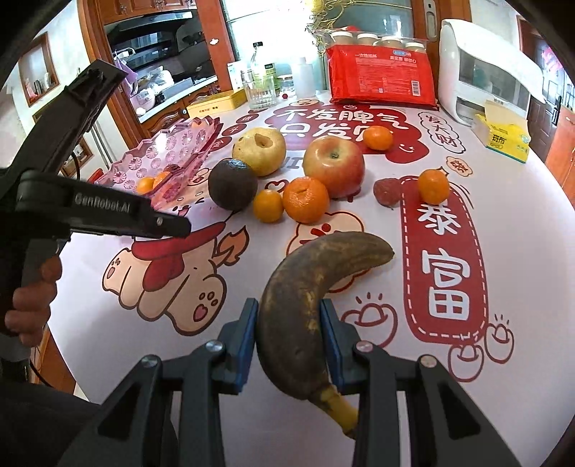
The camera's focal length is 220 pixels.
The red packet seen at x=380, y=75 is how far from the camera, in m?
It's 0.365m away.
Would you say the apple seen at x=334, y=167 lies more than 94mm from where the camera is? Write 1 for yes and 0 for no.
1
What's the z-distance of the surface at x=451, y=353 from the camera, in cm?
That's 12.0cm.
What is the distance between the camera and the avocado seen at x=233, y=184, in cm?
It's about 21.4cm away.
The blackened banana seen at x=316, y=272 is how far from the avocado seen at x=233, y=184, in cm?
Around 14.1cm, point to point.
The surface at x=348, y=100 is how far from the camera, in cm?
Roughly 43.0cm from the viewpoint.
